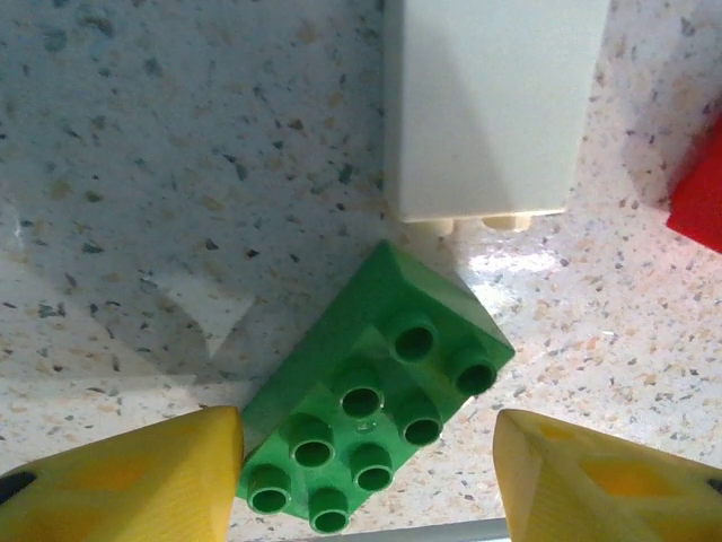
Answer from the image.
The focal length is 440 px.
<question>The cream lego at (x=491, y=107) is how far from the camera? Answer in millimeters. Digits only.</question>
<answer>70</answer>
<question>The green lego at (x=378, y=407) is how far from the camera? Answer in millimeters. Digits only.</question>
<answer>86</answer>
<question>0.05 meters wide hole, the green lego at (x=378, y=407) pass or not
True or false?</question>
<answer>true</answer>
